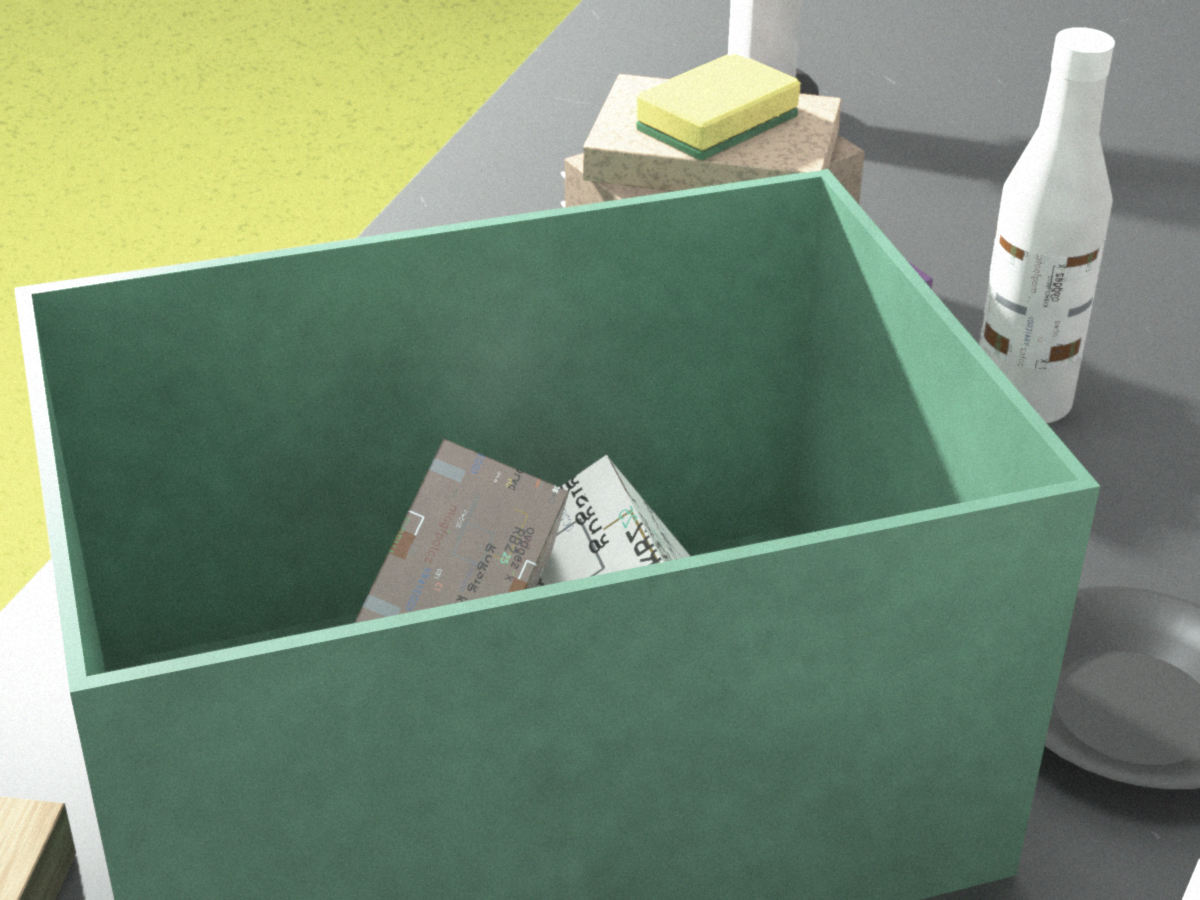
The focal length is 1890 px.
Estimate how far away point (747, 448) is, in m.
0.992
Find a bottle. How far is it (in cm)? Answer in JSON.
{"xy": [1053, 234], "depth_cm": 104.4}
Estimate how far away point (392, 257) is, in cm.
85.9
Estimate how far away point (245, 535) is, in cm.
92.4
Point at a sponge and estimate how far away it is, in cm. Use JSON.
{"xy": [717, 106], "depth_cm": 110.0}
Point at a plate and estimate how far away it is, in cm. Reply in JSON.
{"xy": [1131, 688], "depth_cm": 93.6}
